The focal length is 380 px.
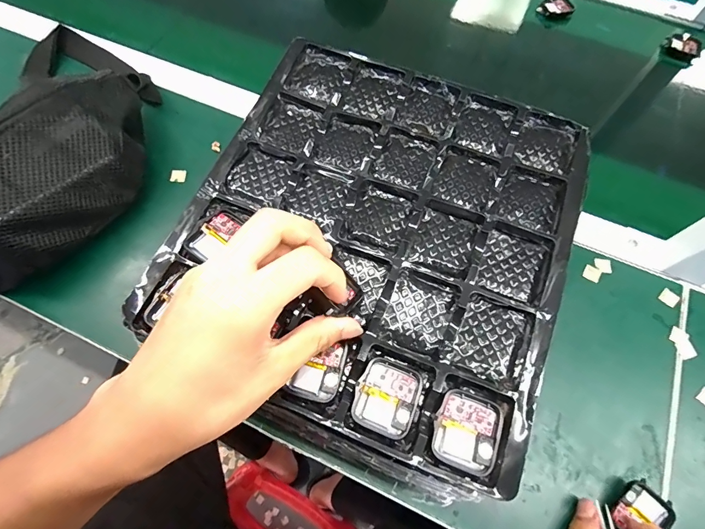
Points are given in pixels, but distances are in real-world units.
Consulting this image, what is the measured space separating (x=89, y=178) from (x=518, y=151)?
0.39m

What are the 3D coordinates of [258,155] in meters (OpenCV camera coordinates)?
(-0.077, -0.089, 0.308)

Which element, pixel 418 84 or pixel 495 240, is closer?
pixel 495 240

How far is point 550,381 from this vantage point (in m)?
0.35

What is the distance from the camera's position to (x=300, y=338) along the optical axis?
0.703ft

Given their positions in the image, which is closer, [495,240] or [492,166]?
[495,240]

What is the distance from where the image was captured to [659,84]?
2.114ft

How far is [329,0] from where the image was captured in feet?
3.44

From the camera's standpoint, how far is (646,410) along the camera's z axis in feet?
1.11

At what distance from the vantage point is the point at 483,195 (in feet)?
0.96

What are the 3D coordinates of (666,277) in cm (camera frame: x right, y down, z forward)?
(32.6, 1.4, 39.3)

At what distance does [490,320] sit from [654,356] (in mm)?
226

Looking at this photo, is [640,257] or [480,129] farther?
[640,257]

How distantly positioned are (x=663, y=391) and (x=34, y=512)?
0.48 m

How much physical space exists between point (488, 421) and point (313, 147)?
0.780 feet

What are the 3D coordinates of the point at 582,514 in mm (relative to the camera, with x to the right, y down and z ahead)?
(180, 195, 296)

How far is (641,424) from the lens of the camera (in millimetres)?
335

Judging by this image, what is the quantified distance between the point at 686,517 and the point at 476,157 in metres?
0.34

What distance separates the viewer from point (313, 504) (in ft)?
2.72

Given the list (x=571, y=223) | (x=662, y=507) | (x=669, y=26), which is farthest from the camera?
(x=669, y=26)

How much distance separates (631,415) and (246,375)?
0.35 metres

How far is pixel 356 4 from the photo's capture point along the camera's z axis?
3.083 feet

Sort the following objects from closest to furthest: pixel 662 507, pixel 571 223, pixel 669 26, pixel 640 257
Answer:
pixel 571 223 → pixel 662 507 → pixel 640 257 → pixel 669 26
